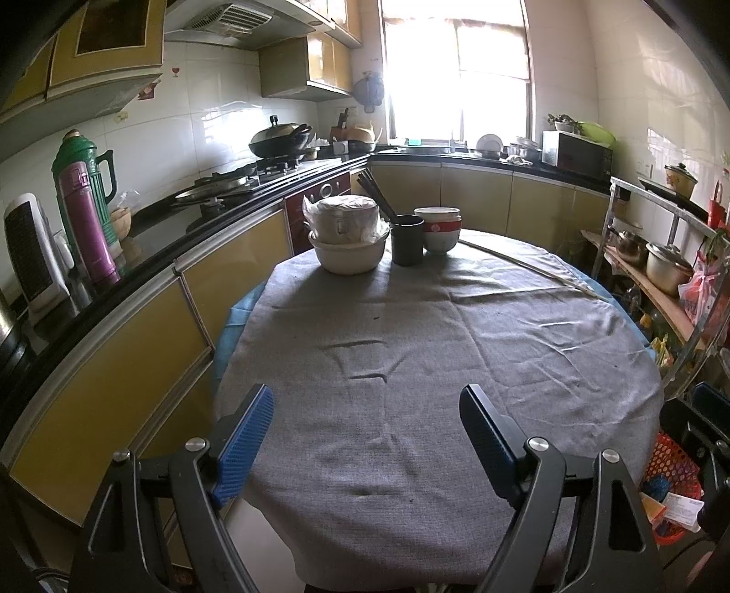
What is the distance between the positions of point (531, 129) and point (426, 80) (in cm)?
89.6

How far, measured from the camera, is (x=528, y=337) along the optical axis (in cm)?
41.7

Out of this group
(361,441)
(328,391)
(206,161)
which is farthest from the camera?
(206,161)

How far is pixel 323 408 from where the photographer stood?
0.340 m

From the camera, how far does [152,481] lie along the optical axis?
55 millimetres

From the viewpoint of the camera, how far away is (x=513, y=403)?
12.63 inches

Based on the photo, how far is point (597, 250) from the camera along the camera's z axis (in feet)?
3.815

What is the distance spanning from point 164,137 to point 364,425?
1.246 metres

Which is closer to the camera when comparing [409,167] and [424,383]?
[424,383]

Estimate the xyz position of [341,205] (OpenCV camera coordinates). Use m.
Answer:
(-0.045, -0.220, 0.543)

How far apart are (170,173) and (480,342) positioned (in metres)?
1.241

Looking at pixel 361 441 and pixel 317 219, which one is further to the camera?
pixel 317 219

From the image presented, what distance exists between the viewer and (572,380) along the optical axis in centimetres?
33.2

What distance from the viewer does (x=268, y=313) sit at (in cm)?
50.8

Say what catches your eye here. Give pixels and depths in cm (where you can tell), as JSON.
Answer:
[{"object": "window", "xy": [456, 68]}, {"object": "microwave", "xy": [577, 154], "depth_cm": 117.8}, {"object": "gas stove", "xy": [269, 166], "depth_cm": 111.2}, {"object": "range hood", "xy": [227, 23]}, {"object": "wok", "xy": [280, 141], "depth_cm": 102.6}]

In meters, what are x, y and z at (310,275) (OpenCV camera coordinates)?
(-0.119, -0.083, 0.620)

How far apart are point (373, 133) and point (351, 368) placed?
2061mm

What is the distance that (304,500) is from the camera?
239mm
